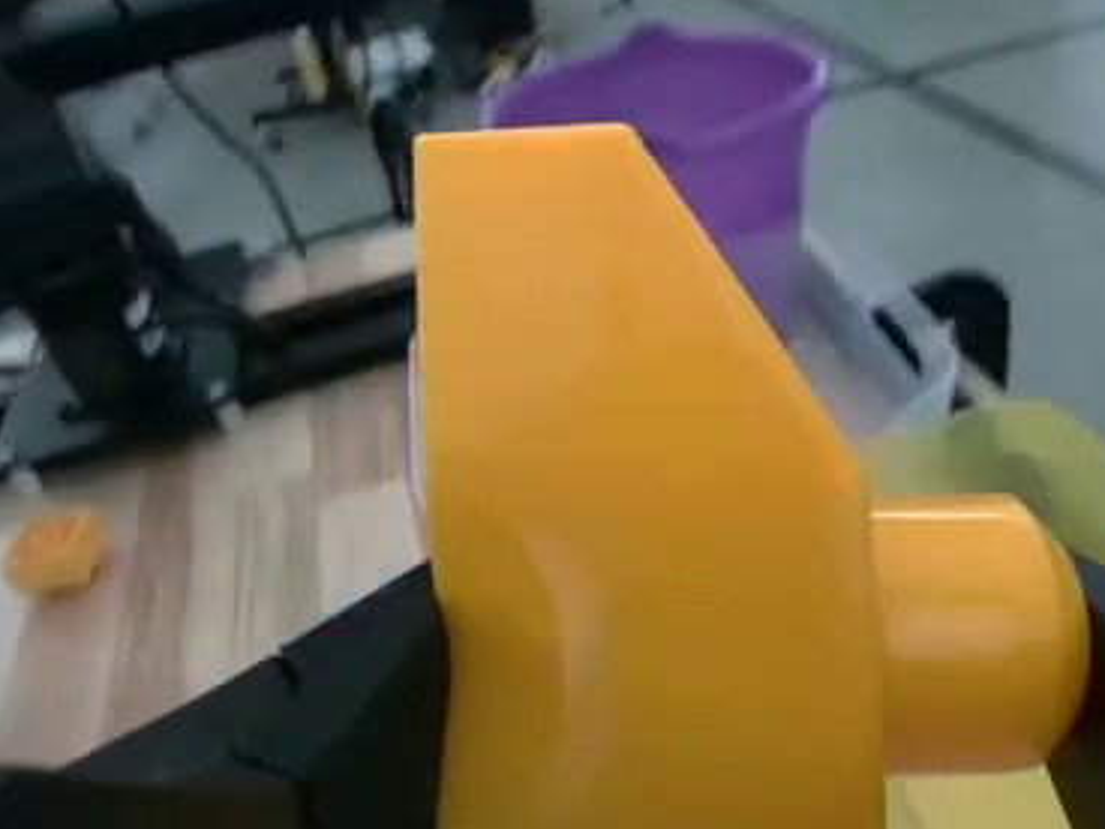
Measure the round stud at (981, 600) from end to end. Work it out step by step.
True span ≈ 2.5 cm
Edges: (975, 498), (993, 770)
Apparent span = √((993 − 975)² + (770 − 498)²) = 273 px
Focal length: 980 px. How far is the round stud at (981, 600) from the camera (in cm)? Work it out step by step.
Depth = focal length × true span / apparent span = 980 × 2.5 / 273 = 9.0 cm
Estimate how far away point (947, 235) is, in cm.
231.4
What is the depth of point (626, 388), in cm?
8.6
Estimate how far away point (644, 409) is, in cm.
8.5
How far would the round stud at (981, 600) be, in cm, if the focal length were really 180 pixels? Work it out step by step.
Depth = focal length × true span / apparent span = 180 × 2.5 / 273 = 1.6 cm
